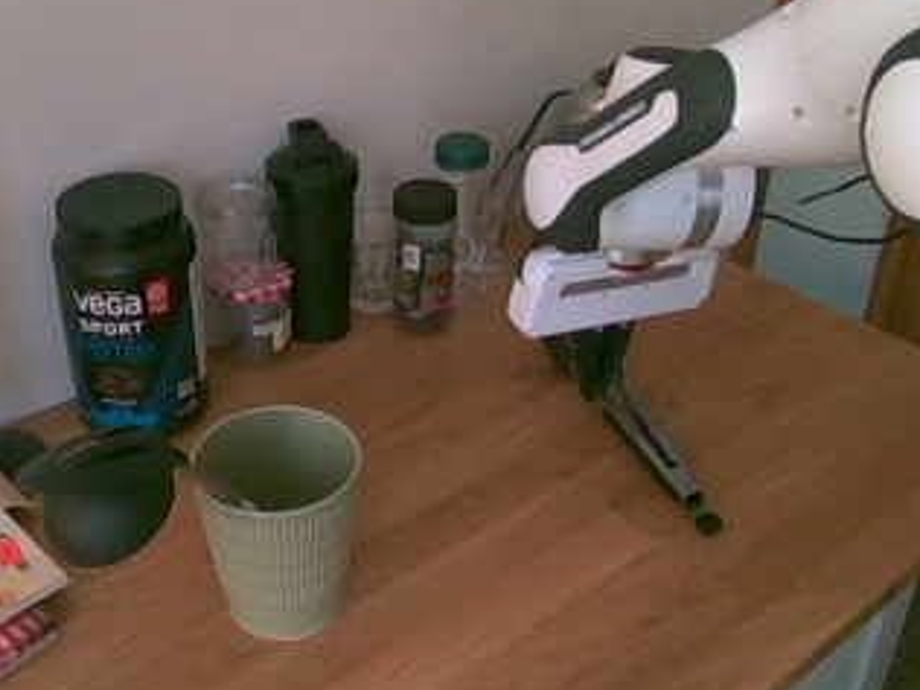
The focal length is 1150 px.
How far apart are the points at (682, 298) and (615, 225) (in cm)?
25.0
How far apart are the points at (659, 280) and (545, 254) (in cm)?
12.1
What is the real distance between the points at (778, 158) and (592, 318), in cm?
35.8
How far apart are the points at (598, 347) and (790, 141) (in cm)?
41.9
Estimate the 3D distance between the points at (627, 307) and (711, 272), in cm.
8.6
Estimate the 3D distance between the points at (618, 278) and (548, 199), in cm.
20.1
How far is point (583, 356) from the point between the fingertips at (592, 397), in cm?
5.1
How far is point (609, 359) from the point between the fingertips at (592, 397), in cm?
5.3
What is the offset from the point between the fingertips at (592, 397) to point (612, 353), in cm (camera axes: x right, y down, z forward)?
1.0, -4.4, -3.8
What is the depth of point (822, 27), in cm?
60.7
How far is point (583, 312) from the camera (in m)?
1.01
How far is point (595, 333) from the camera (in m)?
1.04
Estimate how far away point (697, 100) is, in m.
0.69
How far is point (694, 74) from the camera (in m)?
0.69
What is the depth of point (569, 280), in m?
0.99
